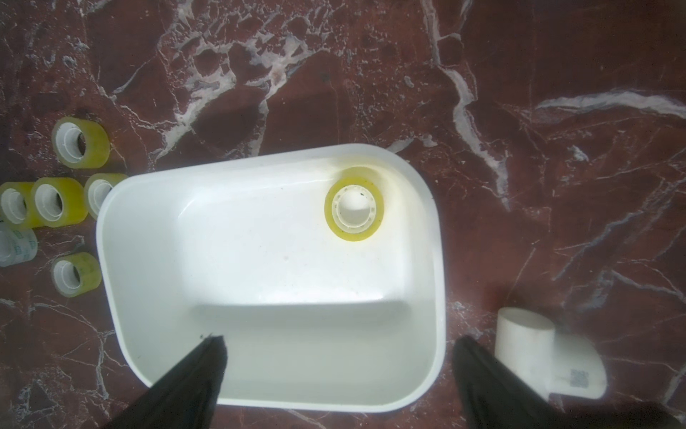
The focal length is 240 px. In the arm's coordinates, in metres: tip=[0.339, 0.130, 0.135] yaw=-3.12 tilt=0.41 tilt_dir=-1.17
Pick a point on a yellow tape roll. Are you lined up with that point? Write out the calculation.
Yellow tape roll: at (58, 198)
Going straight down, the gripper lands at: (359, 260)
Offset right in the picture ~ -0.333 m
Offset up in the picture ~ 0.047 m
Picture right, in the arm's axes = (cos(yaw), sin(yaw)) = (cos(-3.12), sin(-3.12)) = (-1.000, -0.022)
Picture up, in the arm's axes = (-sin(yaw), cos(yaw)) = (0.022, -1.000)
Move = offset right * picture right + offset up * picture up = -0.333 * (-1.000, -0.022) + 0.047 * (0.022, -1.000) = (0.334, -0.040) m
Goal = tip + move = (0.339, 0.130) + (0.334, -0.040) = (0.673, 0.090) m
Length of the move = sqrt(0.334**2 + (-0.040)**2) = 0.336 m
Lined up (within 0.02 m)? 0.336 >= 0.02, so no
